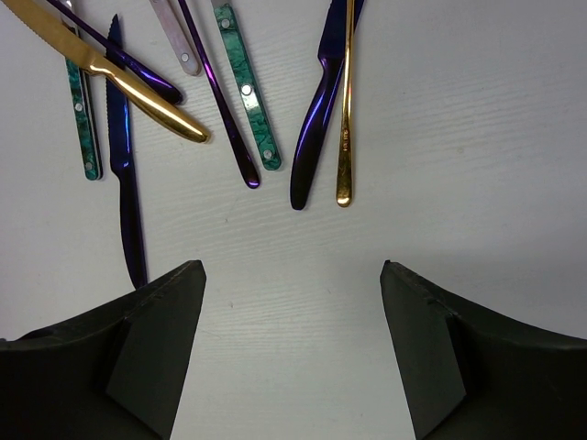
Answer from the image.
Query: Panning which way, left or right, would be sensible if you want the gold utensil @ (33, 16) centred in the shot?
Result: left
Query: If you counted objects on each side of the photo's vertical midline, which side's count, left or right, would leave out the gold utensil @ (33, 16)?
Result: right
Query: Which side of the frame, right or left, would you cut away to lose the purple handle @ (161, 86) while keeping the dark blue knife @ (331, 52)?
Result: left
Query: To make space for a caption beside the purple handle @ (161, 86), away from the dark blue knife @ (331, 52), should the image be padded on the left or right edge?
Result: left
